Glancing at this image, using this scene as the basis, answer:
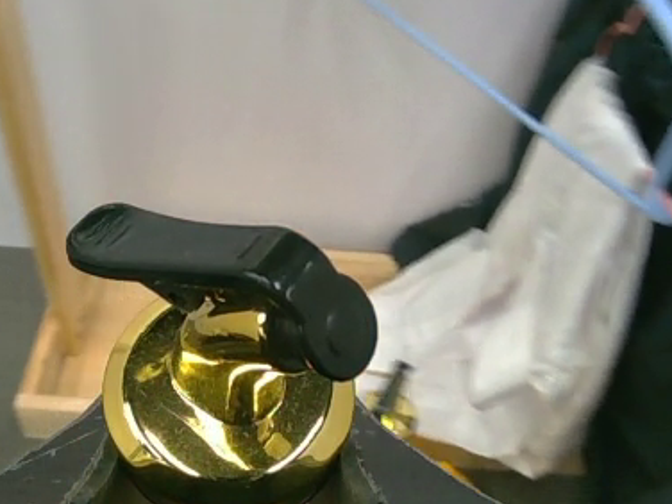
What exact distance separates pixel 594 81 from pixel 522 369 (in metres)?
0.248

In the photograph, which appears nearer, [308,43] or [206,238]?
[206,238]

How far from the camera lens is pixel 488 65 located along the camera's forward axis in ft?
2.248

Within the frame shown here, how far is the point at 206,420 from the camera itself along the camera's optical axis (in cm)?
10.1

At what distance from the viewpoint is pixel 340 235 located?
0.831 m

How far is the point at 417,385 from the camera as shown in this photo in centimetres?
69.9

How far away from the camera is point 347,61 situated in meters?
0.677

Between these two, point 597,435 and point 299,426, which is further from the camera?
point 597,435

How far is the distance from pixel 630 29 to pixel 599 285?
0.226 metres

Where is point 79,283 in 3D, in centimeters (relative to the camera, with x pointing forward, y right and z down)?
(74.2, -28.2, 3.4)

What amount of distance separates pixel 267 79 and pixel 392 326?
29.8 centimetres

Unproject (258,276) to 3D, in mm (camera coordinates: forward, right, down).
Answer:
(90, -10, 3)

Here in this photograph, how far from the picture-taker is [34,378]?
0.633 metres

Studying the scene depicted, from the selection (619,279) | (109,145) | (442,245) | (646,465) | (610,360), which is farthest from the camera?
(442,245)

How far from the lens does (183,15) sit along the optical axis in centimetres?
63.6

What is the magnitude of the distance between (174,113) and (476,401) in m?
0.415

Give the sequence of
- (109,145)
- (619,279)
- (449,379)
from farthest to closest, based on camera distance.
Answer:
(109,145)
(449,379)
(619,279)

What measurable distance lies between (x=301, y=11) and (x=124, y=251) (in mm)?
584

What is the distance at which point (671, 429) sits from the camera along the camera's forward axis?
1.628 feet

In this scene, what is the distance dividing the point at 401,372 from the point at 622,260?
154mm

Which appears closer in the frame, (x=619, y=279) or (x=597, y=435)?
(x=619, y=279)

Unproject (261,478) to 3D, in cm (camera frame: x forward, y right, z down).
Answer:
(8.5, -0.9, 2.8)

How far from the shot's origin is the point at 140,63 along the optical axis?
26.28 inches
